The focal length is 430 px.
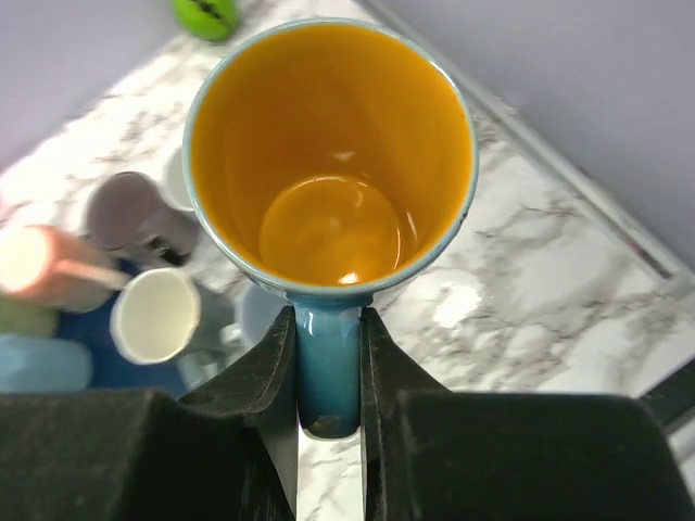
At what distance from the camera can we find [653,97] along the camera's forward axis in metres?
0.327

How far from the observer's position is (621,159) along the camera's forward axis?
0.388 metres

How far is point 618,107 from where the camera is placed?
0.360m

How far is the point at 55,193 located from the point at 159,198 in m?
0.264

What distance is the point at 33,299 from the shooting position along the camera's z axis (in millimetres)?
448

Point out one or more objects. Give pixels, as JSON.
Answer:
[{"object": "blue butterfly mug", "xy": [331, 152]}]

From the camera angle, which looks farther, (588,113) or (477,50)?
(477,50)

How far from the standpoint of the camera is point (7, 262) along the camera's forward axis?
452 millimetres

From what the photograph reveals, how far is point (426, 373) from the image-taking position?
89mm

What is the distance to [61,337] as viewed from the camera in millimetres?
516

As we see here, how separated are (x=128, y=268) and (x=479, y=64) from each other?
0.478m

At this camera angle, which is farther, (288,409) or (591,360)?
(591,360)

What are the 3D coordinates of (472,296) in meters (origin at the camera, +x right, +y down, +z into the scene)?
(0.120, 0.033, 0.417)

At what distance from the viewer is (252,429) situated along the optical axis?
0.229ft

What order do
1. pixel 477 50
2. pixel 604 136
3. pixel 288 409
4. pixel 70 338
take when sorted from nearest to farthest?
pixel 288 409 < pixel 604 136 < pixel 477 50 < pixel 70 338

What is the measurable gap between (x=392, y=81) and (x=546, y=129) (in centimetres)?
37.4

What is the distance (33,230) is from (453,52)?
1.693 ft

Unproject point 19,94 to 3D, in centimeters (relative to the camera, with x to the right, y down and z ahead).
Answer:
(-44.3, -22.5, 56.4)
